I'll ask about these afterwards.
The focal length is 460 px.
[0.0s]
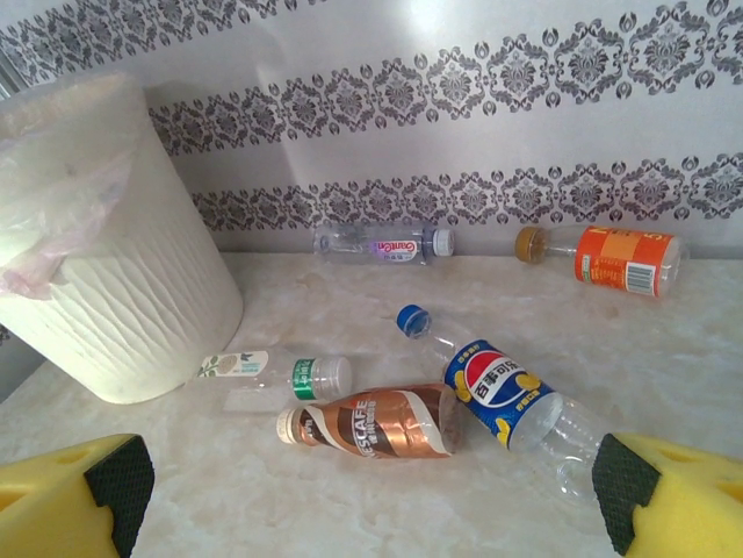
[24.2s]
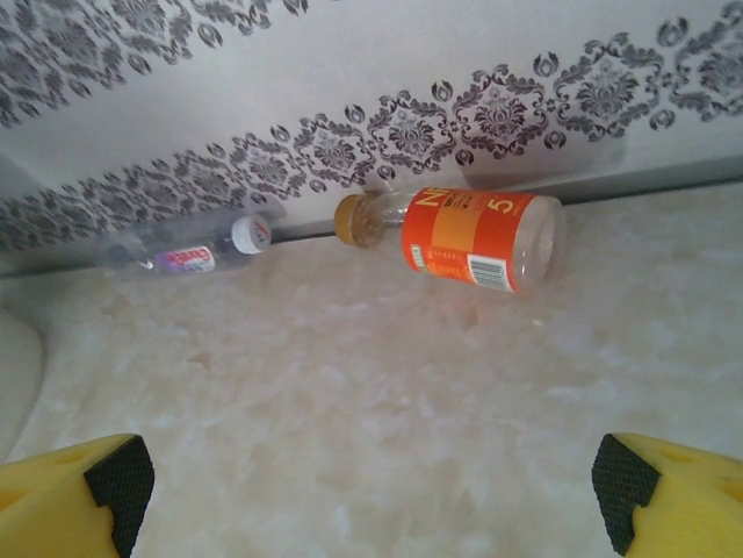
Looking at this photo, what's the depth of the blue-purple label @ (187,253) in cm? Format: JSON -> {"value_cm": 38.9}
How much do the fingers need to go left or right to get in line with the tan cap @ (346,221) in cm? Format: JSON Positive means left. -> {"left_cm": 1.8}
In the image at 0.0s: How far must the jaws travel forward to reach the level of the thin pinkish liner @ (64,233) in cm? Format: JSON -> {"value_cm": 28.7}
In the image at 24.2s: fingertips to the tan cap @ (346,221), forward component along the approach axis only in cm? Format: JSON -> {"value_cm": 25.4}
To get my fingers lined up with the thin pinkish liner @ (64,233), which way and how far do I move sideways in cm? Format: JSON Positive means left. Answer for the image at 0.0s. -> {"left_cm": 25.3}
